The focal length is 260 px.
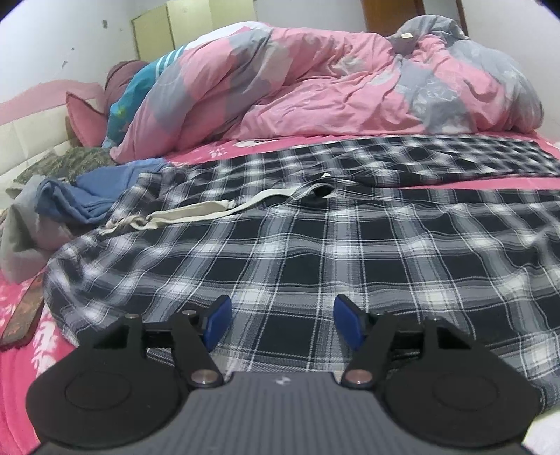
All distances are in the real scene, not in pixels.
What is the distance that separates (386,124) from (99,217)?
610 millimetres

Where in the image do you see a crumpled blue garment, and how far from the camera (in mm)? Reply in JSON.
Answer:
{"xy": [95, 196], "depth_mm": 384}

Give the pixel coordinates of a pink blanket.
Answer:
(21,392)

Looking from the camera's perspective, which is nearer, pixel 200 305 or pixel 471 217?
pixel 200 305

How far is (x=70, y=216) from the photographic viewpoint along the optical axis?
12.57 inches

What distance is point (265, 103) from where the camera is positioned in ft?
2.29

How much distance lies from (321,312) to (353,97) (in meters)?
0.59

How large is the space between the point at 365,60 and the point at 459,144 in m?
0.47

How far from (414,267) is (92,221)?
43.3 cm

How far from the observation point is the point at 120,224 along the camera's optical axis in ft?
0.98

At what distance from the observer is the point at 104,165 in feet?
2.38

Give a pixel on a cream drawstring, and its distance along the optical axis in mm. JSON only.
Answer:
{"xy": [196, 215], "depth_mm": 310}

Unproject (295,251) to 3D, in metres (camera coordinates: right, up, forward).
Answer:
(0.011, -0.011, 0.219)

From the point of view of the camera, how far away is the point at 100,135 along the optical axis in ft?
3.08

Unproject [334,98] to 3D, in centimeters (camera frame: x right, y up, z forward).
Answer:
(13.2, 35.9, 59.7)

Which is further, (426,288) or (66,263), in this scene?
(66,263)

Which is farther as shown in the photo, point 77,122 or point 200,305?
point 77,122

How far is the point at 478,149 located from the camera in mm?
395

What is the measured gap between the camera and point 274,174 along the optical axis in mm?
404

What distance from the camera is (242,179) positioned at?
40.8 cm
